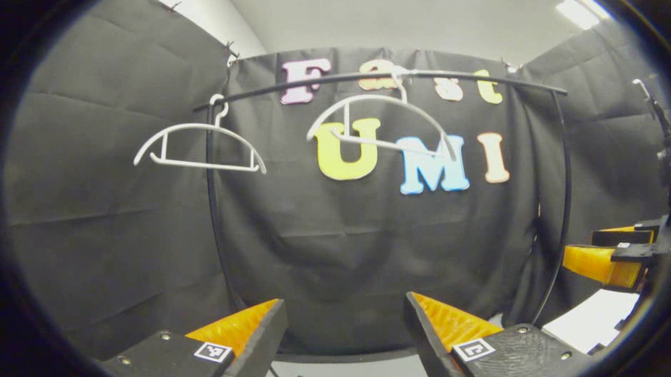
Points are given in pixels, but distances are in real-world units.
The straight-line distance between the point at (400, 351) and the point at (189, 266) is 1.145 meters.
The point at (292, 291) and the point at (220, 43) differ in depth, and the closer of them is the point at (292, 291).
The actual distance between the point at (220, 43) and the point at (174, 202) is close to 1.220 meters.
